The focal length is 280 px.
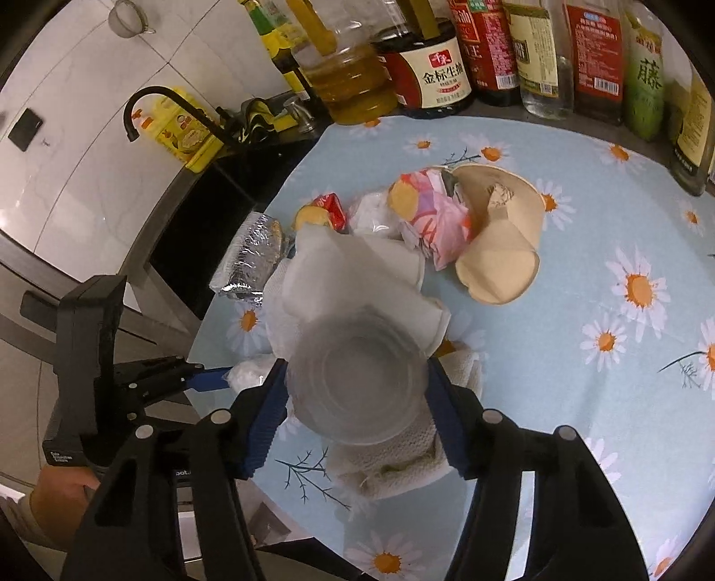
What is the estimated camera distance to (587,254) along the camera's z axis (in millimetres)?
141

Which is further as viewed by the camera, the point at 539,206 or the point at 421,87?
the point at 421,87

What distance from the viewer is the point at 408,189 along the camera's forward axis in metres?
0.151

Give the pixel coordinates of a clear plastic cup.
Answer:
(358, 380)

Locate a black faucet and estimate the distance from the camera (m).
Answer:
[185,104], 0.400 m

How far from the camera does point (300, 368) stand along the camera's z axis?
117mm

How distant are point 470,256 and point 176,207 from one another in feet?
2.242

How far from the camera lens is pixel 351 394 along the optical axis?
11.3 cm

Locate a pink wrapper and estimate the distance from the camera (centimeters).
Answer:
(438, 219), 14.3 centimeters

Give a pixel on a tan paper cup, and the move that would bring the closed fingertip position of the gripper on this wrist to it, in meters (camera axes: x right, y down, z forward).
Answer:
(501, 250), offset (0.074, -0.060, -0.004)

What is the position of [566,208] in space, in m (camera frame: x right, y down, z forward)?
(0.166, -0.069, 0.159)

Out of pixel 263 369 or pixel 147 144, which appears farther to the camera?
pixel 147 144

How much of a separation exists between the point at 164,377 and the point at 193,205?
519mm

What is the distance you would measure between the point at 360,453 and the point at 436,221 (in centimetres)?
12.4

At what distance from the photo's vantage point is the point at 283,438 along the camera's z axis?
191 mm

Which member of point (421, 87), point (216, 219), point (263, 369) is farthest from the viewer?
point (216, 219)

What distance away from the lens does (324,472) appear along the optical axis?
0.165 m

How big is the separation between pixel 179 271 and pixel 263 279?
293 millimetres

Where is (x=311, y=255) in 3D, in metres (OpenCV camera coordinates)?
(-0.022, -0.021, 0.139)

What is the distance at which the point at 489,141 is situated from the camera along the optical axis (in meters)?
0.216

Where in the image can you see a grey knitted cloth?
(393, 474)

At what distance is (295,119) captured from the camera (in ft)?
1.189
